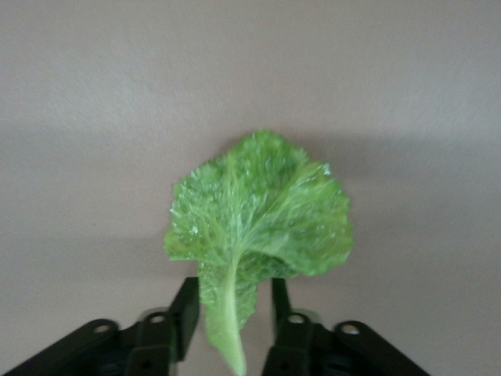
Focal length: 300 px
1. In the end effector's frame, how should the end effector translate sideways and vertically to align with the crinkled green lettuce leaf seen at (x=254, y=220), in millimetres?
right 11, then up 39
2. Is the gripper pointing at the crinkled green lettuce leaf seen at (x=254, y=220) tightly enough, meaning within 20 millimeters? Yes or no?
No.
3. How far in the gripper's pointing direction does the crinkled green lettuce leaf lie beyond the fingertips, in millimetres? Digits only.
43
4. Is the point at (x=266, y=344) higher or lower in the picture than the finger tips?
Lower.
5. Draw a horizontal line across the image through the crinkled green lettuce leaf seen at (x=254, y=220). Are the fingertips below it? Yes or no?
Yes.
